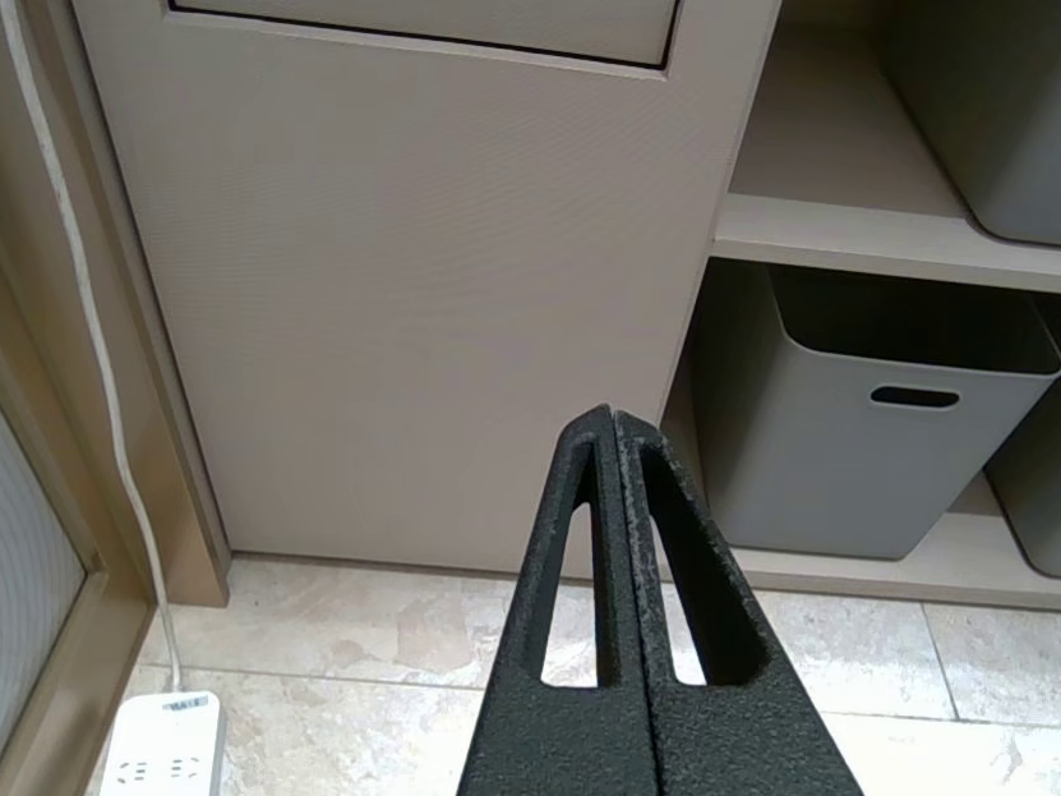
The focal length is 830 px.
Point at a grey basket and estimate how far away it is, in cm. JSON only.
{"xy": [872, 378], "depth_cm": 70.2}
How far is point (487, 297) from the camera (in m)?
0.62
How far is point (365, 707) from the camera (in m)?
0.80
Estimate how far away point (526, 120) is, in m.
0.52
